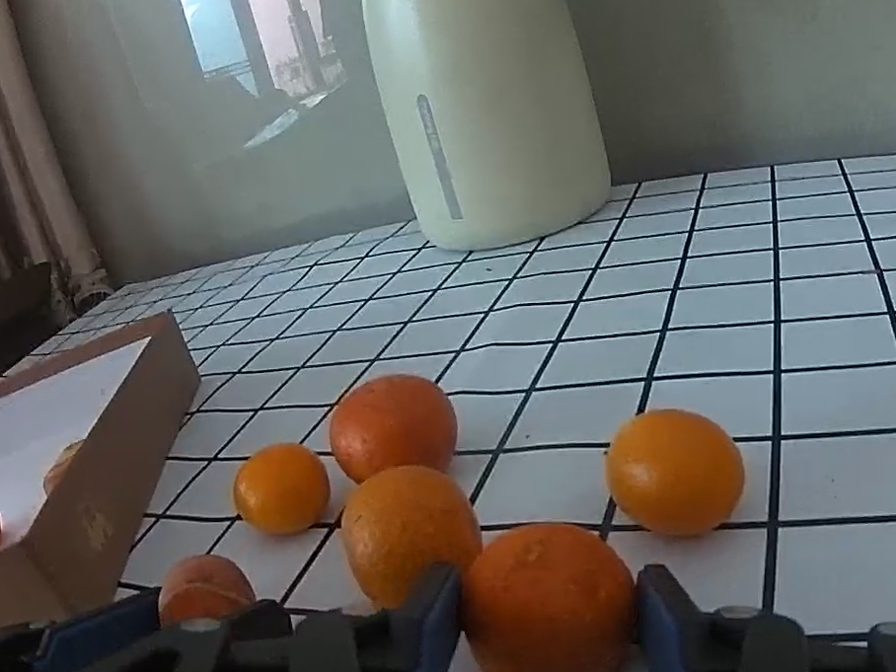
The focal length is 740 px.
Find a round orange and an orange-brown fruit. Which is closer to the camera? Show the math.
Round orange: pixel (548, 598), depth ≈ 12.5 cm
Orange-brown fruit: pixel (410, 518), depth ≈ 17.7 cm
Compare the depths: 12.5 < 17.7
Closer to the camera: round orange
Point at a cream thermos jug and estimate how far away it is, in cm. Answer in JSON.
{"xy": [477, 59], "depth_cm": 38.7}
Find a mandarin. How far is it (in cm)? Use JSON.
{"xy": [279, 486], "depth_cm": 22.4}
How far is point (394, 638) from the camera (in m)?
0.099
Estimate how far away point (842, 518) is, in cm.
18.3
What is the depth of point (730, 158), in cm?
50.3
